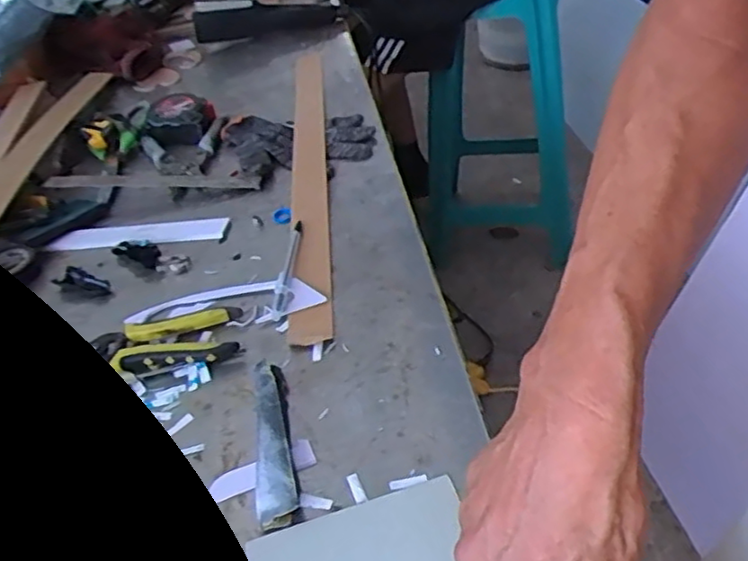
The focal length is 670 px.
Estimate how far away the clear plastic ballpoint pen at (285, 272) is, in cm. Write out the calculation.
Edge pixels: (297, 222), (274, 321)
True size across the view ≈ 9.7 cm
Size in the image = √((297 − 274)² + (321 − 222)²) = 102 px
Depth = focal length × true size ÷ size in the image = 670 × 9.7 ÷ 102 = 63.7 cm
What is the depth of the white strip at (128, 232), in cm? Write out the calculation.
Edge pixels: (50, 243), (228, 227)
True size across the view ≈ 19.2 cm
Size in the image = √((228 − 50)² + (243 − 227)²) = 179 px
Depth = focal length × true size ÷ size in the image = 670 × 19.2 ÷ 179 = 71.9 cm
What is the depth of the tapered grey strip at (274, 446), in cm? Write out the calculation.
Edge pixels: (273, 364), (274, 530)
True size across the view ≈ 11.8 cm
Size in the image = √((274 − 273)² + (530 − 364)²) = 166 px
Depth = focal length × true size ÷ size in the image = 670 × 11.8 ÷ 166 = 47.6 cm
